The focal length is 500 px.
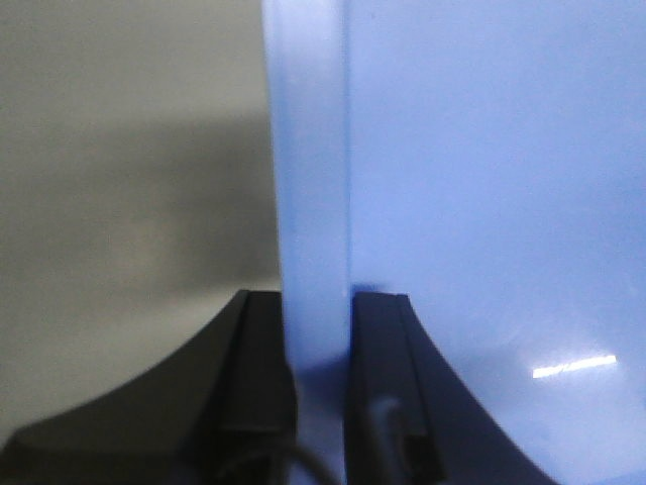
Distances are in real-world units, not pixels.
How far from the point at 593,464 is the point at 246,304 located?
12.8 centimetres

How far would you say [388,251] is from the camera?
0.14 meters

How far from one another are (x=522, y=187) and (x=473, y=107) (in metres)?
0.03

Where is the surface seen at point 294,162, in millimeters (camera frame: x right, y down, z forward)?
(-3, -9, 77)

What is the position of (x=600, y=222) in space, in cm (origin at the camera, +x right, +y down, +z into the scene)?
(8.0, 0.1, 13.9)

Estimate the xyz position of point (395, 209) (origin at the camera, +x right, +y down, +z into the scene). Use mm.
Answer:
(22, -3, 133)

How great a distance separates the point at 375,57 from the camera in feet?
0.40

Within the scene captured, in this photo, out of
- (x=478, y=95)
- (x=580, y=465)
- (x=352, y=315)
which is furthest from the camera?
(x=580, y=465)

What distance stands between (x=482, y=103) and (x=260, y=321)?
0.08m

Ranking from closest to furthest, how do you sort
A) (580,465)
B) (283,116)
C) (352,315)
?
(283,116) < (352,315) < (580,465)

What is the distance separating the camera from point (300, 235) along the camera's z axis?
0.08 meters

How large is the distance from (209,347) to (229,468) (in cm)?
1.8

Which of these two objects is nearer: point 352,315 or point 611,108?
point 352,315

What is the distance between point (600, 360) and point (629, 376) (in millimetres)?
12

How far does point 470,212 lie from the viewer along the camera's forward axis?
0.443 feet

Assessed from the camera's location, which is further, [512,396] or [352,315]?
[512,396]

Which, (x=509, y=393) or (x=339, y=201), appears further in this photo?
(x=509, y=393)

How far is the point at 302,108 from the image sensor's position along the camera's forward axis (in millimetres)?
75

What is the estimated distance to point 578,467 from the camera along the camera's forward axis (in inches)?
6.11

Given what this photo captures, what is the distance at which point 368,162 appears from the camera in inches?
5.12

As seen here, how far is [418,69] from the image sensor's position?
12.2 cm

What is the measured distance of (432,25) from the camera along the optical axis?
0.398ft

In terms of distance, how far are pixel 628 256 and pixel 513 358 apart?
4.4 centimetres
